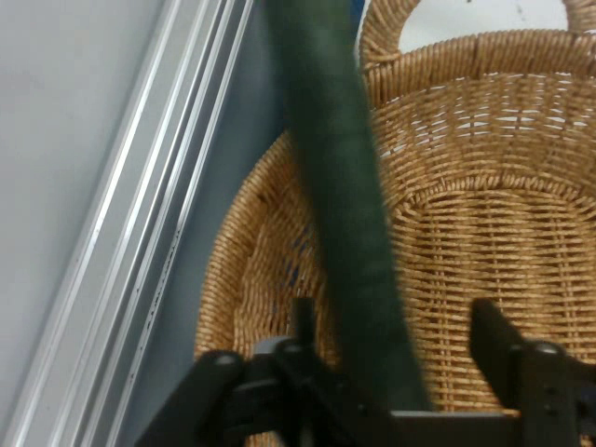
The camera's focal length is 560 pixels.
[request] Which is nearer to the camera, would you say: the spot at (x=175, y=181) or the spot at (x=485, y=171)?
Options: the spot at (x=175, y=181) | the spot at (x=485, y=171)
[reply] the spot at (x=485, y=171)
[request] Estimate how far the spot at (x=456, y=222) lies from the spot at (x=175, y=181) in the physical scene.
Options: 5.0 cm | 18.4 cm | 2.6 cm | 9.6 cm
[reply] 18.4 cm
[request] Of the spot at (x=456, y=222) and the spot at (x=83, y=231), which lies nearer to the camera?
Options: the spot at (x=456, y=222) | the spot at (x=83, y=231)
[reply] the spot at (x=456, y=222)
[request] Who's closer to the camera, the spot at (x=574, y=219) or the spot at (x=143, y=79)?
Options: the spot at (x=143, y=79) | the spot at (x=574, y=219)
[reply] the spot at (x=574, y=219)
[request] Judging from the image, how far is the spot at (x=83, y=231) from the spot at (x=143, y=79)?
Options: 17.4 cm | 8.0 cm | 11.8 cm
[reply] 11.8 cm
[request] So is the spot at (x=61, y=49) further from the camera than 70 cm, would you say?
Options: Yes | No
[reply] No
[request] If you stretched a string from the spot at (x=574, y=219) straight to the spot at (x=485, y=171), how long would it be?
Options: 5.0 cm | 3.0 cm
[reply] 5.0 cm
